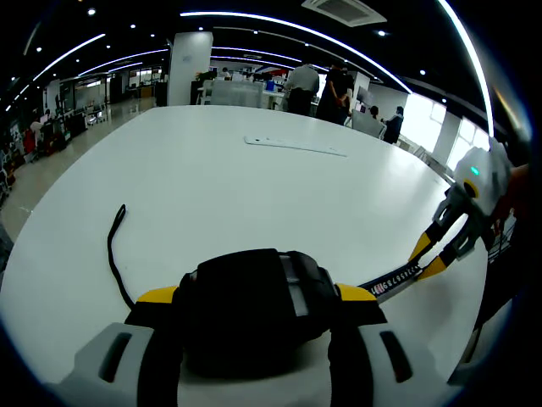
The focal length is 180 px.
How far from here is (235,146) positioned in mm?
367

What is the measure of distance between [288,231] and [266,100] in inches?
116.12

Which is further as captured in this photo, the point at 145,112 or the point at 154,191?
the point at 145,112

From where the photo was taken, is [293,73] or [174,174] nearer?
[174,174]

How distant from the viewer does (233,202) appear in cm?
22.1

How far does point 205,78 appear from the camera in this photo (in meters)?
2.505

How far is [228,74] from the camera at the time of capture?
4468 millimetres

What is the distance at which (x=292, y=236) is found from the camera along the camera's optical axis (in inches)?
7.61

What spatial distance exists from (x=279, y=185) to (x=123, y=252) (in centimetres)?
22.6

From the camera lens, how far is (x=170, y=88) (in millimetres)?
3668

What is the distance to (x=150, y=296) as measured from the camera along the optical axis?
0.077 metres

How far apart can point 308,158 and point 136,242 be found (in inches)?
14.42

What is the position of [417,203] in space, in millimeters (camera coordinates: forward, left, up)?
(346, -404, 8)

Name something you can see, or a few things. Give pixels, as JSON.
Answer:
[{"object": "black strap", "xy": [111, 250]}]

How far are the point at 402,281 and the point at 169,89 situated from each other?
5603 millimetres

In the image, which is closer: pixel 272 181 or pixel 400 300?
pixel 400 300

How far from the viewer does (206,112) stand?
630mm

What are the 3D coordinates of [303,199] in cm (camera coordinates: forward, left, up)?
(25.2, -5.6, 1.1)
